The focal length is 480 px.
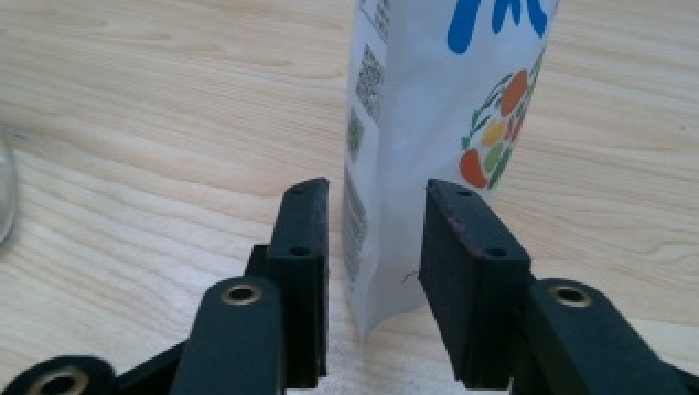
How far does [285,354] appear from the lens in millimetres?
71

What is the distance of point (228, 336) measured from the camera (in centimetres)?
6.2

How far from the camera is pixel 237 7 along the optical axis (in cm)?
33.7

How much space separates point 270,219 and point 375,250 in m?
0.089

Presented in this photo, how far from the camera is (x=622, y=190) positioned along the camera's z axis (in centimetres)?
21.8

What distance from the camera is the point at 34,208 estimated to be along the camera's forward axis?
191mm

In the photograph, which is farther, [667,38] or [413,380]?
[667,38]

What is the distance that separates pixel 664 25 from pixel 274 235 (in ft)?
1.243

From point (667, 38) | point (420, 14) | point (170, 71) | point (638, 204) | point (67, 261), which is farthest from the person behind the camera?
point (667, 38)

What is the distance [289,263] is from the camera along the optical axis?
0.076 meters

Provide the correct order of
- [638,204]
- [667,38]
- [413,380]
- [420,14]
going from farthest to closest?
[667,38] > [638,204] > [413,380] > [420,14]

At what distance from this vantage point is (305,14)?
0.334 metres

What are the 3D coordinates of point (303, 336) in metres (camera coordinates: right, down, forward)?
(-0.008, 0.023, 0.078)

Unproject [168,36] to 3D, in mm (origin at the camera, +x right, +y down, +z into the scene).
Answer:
(-115, -103, 302)

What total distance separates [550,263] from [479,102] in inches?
3.76

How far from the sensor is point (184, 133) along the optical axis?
0.232 metres

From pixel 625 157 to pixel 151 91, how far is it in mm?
245

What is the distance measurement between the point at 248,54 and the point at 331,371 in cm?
20.8

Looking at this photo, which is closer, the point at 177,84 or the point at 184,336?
the point at 184,336

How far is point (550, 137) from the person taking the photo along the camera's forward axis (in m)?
0.243

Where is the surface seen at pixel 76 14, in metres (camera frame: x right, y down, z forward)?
(-0.186, -0.125, 0.321)

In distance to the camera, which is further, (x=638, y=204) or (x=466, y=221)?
(x=638, y=204)

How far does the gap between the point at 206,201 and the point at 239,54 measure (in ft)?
0.416
